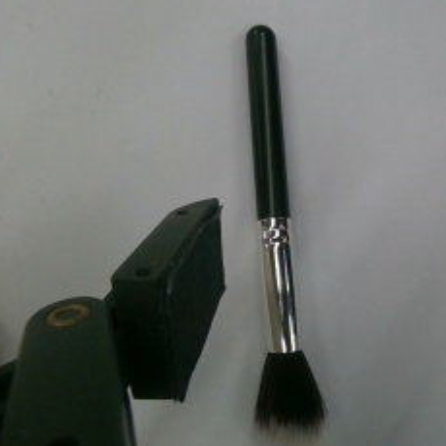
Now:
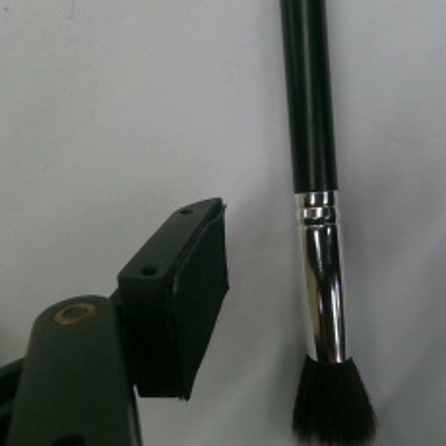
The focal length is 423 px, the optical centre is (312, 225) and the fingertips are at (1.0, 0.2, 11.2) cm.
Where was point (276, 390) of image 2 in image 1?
[242, 391]
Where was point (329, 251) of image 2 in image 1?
[285, 265]
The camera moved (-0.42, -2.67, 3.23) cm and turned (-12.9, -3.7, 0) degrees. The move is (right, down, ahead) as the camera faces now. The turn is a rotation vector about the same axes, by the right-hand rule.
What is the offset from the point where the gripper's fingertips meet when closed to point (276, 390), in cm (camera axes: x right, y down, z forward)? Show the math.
Same point in image 1: (242, 391)
Lens distortion: small
Corrected for the turn = (242, 391) rotated by (12.9, 3.7, 0) degrees = (273, 288)
Shift in y = 288 − 390 = -102 px
Pixels from centre = 288 − 225 = 63 px
Depth = (focal length × move down − pixels from centre × move ahead) / shift = (423 × (-2.67) − 63 × 3.23) / (-102) = (-1129.41 − 203.49) / (-102) = -1332.9 / (-102) = 13.1 cm
Right of the camera = (x − centre x) × depth / focal length = (276 − 312) × 13.1 / 423 = -1.1 cm
Down from the camera = (y − centre y) × depth / focal length = (390 − 225) × 13.1 / 423 = 5.1 cm
From the fingertips = (right, down, depth) − fingertips = (-1.1, 5.1, 13.1) − (1.0, 0.2, 11.2) = (-2.1, 4.9, 1.9) cm
If I closed now, would that point be between the fingertips? no
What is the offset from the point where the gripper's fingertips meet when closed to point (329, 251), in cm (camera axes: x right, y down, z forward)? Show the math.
Same point in image 1: (285, 265)
Lens distortion: small
Corrected for the turn = (285, 265) rotated by (12.9, 3.7, 0) degrees = (312, 169)
Shift in y = 169 − 251 = -82 px
Pixels from centre = 169 − 225 = -56 px
Depth = (focal length × move down − pixels from centre × move ahead) / shift = (423 × (-2.67) − (-56) × 3.23) / (-82) = (-1129.41 − (-180.88)) / (-82) = -948.53 / (-82) = 11.6 cm
Right of the camera = (x − centre x) × depth / focal length = (329 − 312) × 11.6 / 423 = 0.5 cm
Down from the camera = (y − centre y) × depth / focal length = (251 − 225) × 11.6 / 423 = 0.7 cm
From the fingertips = (right, down, depth) − fingertips = (0.5, 0.7, 11.6) − (1.0, 0.2, 11.2) = (-0.5, 0.5, 0.4) cm
If I closed now, would that point be between the fingertips? yes
